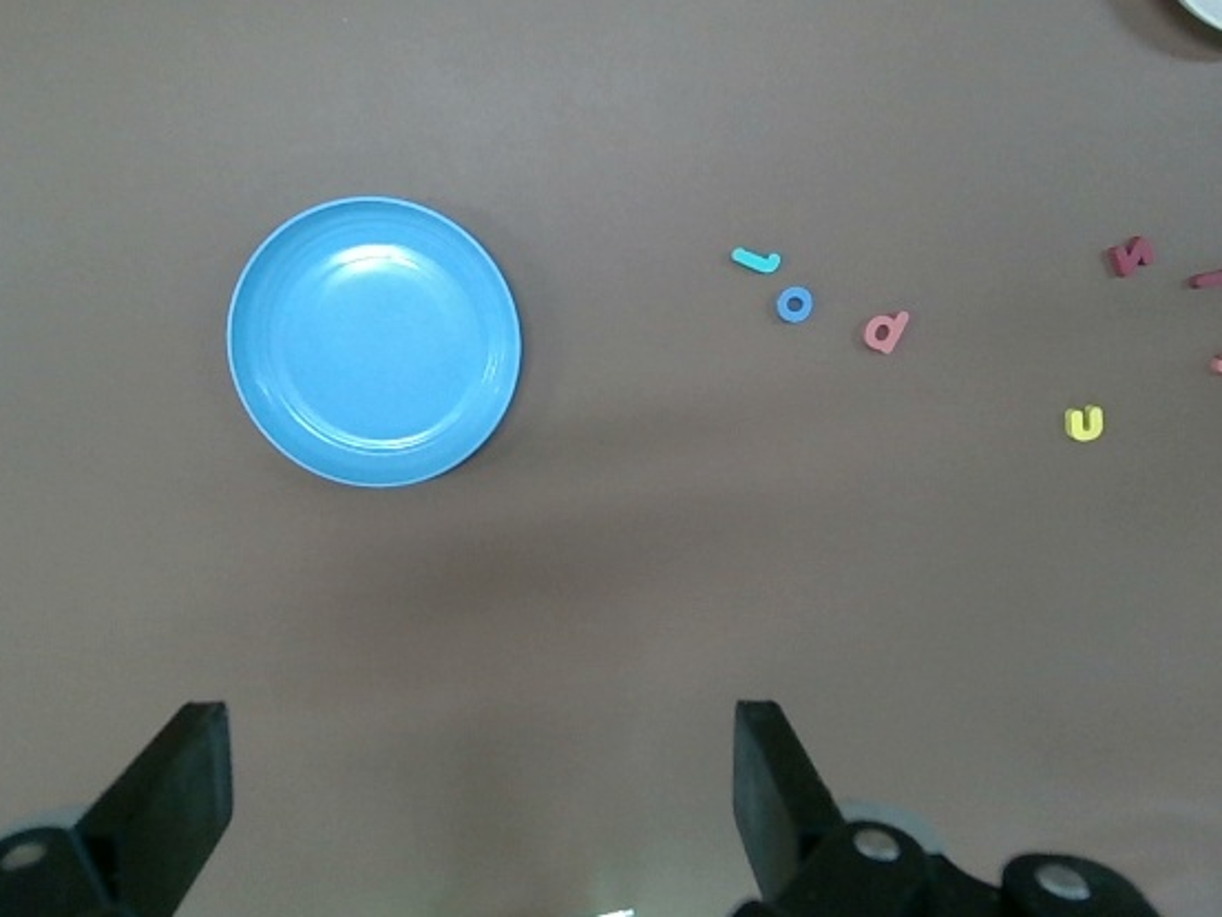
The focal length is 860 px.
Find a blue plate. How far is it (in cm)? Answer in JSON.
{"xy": [372, 314], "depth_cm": 59.3}
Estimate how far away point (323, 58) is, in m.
0.567
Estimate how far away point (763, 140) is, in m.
0.583
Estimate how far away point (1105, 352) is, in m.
0.615
